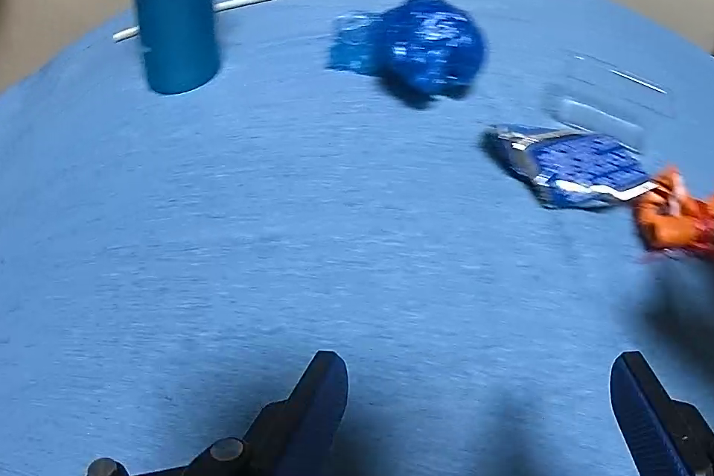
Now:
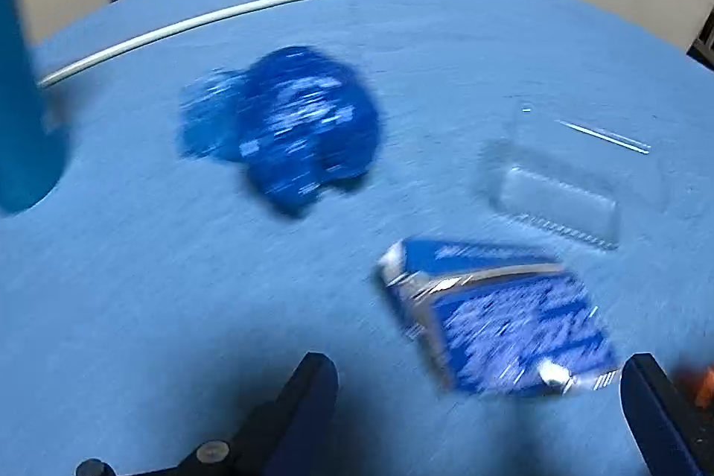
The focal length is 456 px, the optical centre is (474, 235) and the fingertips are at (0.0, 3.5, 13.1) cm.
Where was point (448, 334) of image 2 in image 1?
[541, 163]
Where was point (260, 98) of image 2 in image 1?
[407, 23]
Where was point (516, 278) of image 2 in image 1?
[580, 136]
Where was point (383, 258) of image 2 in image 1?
[487, 130]
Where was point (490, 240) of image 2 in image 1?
[556, 128]
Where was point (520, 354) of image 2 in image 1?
[589, 173]
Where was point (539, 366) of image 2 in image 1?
[601, 183]
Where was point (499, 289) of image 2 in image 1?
[570, 141]
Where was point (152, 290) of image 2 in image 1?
[310, 139]
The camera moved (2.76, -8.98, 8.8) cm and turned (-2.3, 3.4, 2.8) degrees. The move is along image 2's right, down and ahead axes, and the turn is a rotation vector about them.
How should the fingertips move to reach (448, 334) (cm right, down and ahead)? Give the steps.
Same point in image 1: (541, 163)
Lens distortion: small
Without the rotation = (541, 163) rotated by (2.3, -3.4, -2.8) degrees = (510, 142)
Parallax in y = 142 − 334 = -192 px
Pixels from centre = 142 − 235 = -93 px
Depth = (focal length × move down − pixels from centre × move ahead) ÷ parallax = (456 × (-8.98) − (-93) × 8.8) ÷ (-192) = (-4094.88 − (-818.4)) ÷ (-192) = -3276.48 ÷ (-192) = 17.1 cm
Right of the camera = (x − centre x) × depth ÷ focal length = (448 − 474) × 17.1 ÷ 456 = -1.0 cm
Down from the camera = (y − centre y) × depth ÷ focal length = (334 − 235) × 17.1 ÷ 456 = 3.7 cm
Offset = (right, down, depth) − fingertips = (-1.0, 3.7, 17.1) − (0.0, 3.5, 13.1) = (-1.0, 0.2, 4.0) cm
If I closed now, would that point be between the fingertips? no
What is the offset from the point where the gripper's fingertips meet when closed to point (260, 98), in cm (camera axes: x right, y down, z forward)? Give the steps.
Same point in image 1: (407, 23)
Lens distortion: too large to triangulate
Depth by eye ≈ 18.4 cm
Right of the camera ≈ -9.7 cm
Down from the camera ≈ -6.2 cm
Offset = (right, down, depth) − fingertips = (-9.7, -6.2, 18.4) − (0.0, 3.5, 13.1) = (-9.7, -9.7, 5.3) cm
If I closed now, would that point be between the fingertips? no
